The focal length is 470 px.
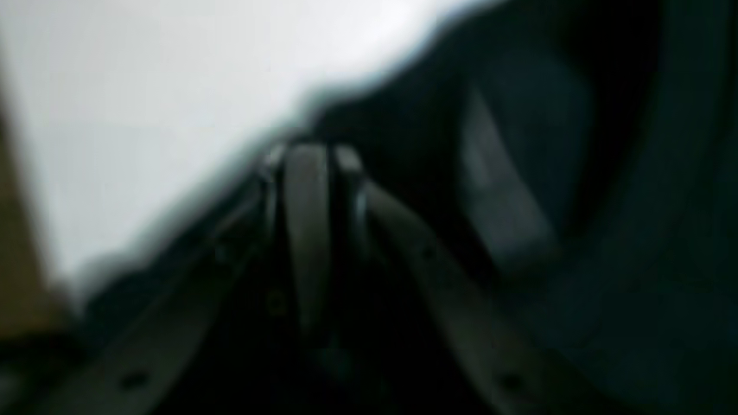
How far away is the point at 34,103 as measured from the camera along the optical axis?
0.469 feet

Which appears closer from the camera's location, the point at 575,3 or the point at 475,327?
the point at 475,327

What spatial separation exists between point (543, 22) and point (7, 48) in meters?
0.181

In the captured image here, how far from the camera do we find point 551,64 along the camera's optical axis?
0.558ft

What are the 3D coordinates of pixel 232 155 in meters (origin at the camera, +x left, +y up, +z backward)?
(0.045, 0.017, -0.153)

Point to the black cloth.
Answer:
[679,252]

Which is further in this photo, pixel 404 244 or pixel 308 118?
pixel 308 118

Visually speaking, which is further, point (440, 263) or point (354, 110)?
point (354, 110)

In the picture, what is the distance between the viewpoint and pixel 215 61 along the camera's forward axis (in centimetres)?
15.7

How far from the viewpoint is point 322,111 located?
16.2cm

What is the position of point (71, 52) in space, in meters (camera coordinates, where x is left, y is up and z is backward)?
(0.097, 0.051, -0.147)

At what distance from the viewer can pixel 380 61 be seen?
0.558 feet

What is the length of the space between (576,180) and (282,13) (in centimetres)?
11.5

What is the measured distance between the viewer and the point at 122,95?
0.487 feet

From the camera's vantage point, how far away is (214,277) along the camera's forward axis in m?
0.076

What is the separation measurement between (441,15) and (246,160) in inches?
3.52

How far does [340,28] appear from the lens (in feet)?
0.552

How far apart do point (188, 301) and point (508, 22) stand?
0.506ft
